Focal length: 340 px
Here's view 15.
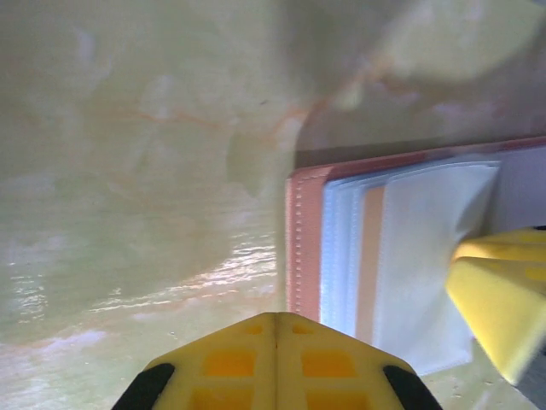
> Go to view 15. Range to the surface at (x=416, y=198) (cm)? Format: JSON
{"result_cm": 13.3}
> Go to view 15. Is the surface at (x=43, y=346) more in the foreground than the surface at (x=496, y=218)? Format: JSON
{"result": true}
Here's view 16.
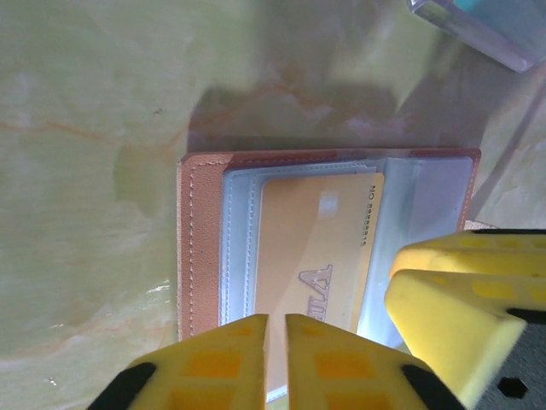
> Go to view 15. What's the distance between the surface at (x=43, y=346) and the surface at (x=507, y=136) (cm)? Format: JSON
{"result_cm": 19.4}
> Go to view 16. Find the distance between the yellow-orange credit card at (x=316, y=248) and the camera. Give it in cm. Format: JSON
{"result_cm": 12.2}
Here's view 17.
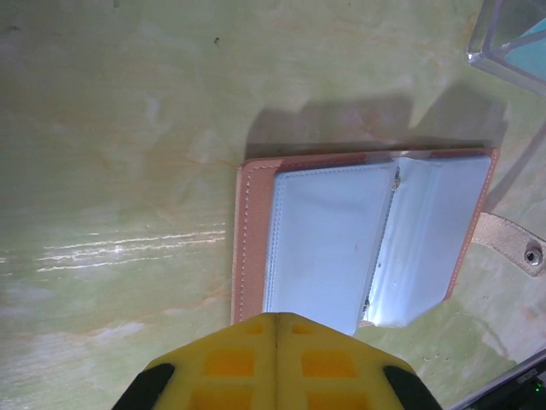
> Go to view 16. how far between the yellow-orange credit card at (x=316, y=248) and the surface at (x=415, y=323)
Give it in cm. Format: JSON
{"result_cm": 4.0}
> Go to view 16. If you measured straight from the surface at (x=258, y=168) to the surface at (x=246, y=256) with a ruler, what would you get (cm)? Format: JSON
{"result_cm": 2.9}
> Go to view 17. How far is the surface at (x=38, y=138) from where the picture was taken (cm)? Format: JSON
{"result_cm": 9.1}
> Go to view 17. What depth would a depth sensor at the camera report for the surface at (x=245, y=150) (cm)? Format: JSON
{"result_cm": 12.2}
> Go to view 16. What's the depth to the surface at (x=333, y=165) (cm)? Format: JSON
{"result_cm": 11.7}
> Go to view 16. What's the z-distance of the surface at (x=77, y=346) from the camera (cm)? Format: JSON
{"result_cm": 9.5}
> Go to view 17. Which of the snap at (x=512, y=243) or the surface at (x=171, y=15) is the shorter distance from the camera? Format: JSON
{"result": "surface at (x=171, y=15)"}
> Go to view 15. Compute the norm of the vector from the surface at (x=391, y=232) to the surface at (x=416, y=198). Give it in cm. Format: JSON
{"result_cm": 1.7}
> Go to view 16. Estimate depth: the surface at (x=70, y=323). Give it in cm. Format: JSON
{"result_cm": 9.2}
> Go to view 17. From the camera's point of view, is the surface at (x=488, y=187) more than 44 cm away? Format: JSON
{"result": false}
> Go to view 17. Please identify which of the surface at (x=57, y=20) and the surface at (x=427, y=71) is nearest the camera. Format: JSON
{"result": "surface at (x=57, y=20)"}
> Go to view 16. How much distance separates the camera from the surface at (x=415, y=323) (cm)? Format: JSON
{"result_cm": 10.3}
